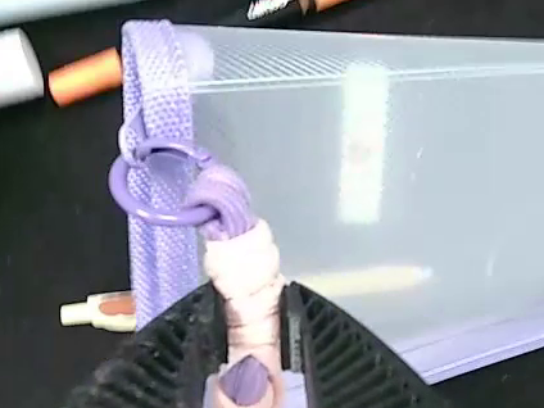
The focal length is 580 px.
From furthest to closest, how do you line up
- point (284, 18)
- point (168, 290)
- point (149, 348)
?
1. point (284, 18)
2. point (168, 290)
3. point (149, 348)

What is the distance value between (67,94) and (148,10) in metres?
0.04

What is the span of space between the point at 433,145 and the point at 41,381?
0.17 m

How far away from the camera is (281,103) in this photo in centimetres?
19.4

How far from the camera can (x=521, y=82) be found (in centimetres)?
22.1

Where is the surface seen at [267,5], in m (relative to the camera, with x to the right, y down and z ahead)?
(-0.001, -0.074, 0.221)

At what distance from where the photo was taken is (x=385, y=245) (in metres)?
0.22

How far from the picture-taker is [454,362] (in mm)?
233

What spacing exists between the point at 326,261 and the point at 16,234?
113mm

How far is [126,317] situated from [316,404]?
0.14 metres

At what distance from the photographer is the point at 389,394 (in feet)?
0.32

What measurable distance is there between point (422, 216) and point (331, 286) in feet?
0.14

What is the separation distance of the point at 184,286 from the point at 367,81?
97 millimetres

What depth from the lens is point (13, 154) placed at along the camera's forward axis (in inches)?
8.45

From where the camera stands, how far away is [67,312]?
0.725 ft

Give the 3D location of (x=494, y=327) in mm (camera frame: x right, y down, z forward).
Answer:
(95, 53, 240)

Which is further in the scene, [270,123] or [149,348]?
[270,123]

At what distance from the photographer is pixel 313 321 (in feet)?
0.40

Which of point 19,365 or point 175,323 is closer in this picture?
point 175,323

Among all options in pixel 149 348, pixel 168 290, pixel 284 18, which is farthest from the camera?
pixel 284 18

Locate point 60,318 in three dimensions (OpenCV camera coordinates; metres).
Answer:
(-0.079, 0.043, 0.221)

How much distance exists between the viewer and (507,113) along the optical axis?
0.22 metres
